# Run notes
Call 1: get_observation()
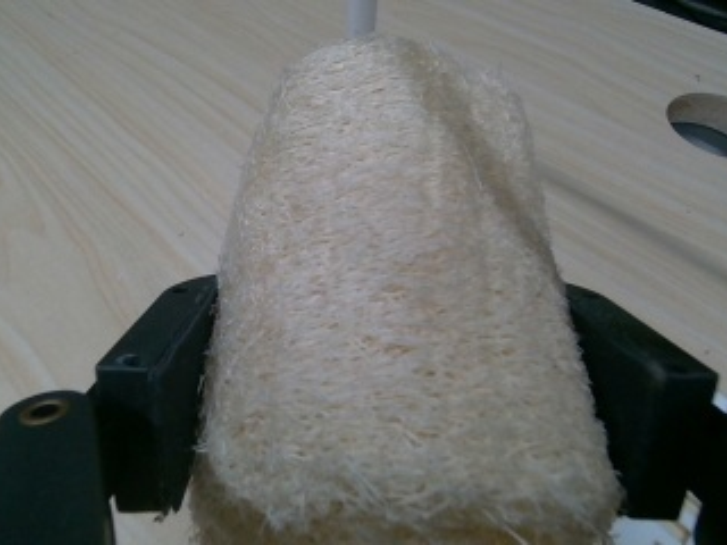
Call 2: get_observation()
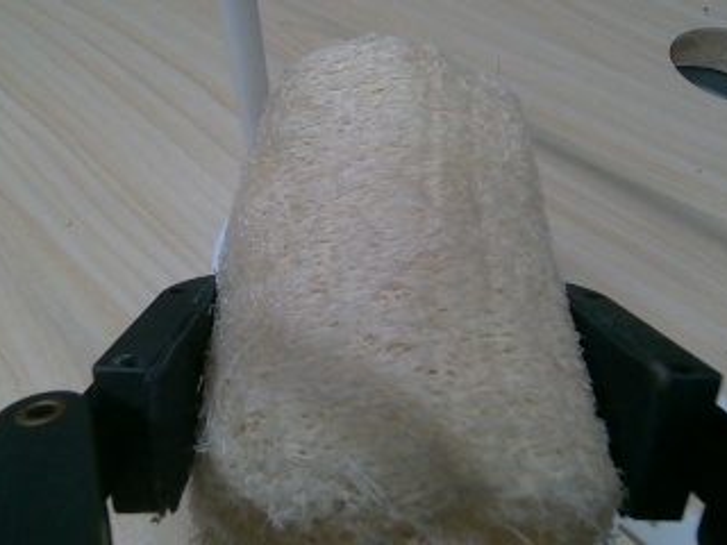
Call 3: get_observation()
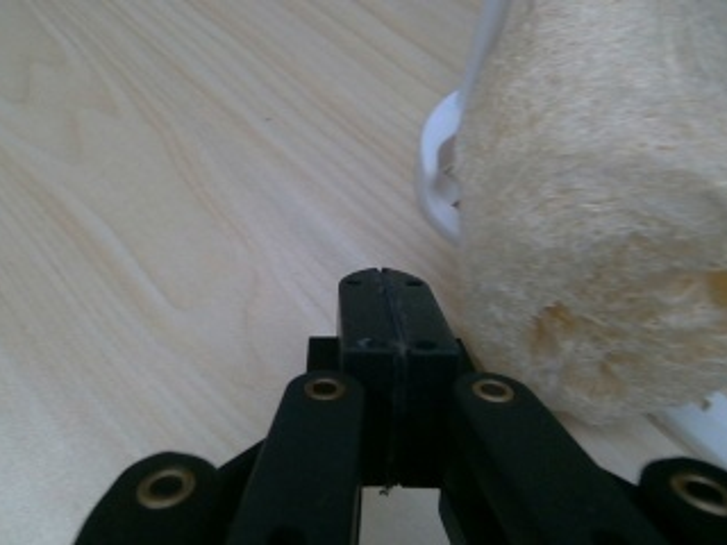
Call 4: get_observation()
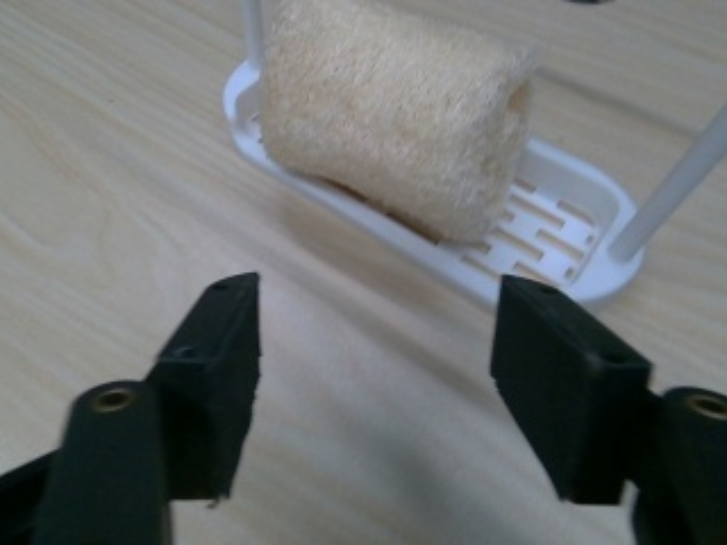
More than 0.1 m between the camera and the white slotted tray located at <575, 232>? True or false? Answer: true
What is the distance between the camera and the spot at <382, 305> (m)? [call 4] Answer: Along the camera's viewing axis, the spot at <382, 305> is 0.165 m out.
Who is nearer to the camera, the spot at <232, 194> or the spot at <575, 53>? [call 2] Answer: In the depth comparison of the spot at <232, 194> and the spot at <575, 53>, the closer one is the spot at <232, 194>.
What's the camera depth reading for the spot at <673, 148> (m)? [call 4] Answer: The distance between the camera and the spot at <673, 148> comes out to 0.210 m.
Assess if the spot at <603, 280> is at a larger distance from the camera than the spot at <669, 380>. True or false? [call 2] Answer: true
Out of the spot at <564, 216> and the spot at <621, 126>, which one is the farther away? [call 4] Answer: Of the spot at <564, 216> and the spot at <621, 126>, the camera is farther from the spot at <621, 126>.
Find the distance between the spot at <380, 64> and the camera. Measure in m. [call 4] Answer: The spot at <380, 64> appears at a camera distance of 0.135 m.
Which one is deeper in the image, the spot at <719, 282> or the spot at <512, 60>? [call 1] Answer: Between the spot at <512, 60> and the spot at <719, 282>, the greater distance from the camera belongs to the spot at <512, 60>.
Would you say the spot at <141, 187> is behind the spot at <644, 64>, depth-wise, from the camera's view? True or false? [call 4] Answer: false
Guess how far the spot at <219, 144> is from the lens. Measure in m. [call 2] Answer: The z-distance from the camera to the spot at <219, 144> is 0.169 m.
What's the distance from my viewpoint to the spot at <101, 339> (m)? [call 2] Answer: From the lens, the spot at <101, 339> is about 0.129 m away.
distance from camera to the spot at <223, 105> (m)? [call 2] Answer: Relative to the camera, the spot at <223, 105> sits at a depth of 0.180 m.
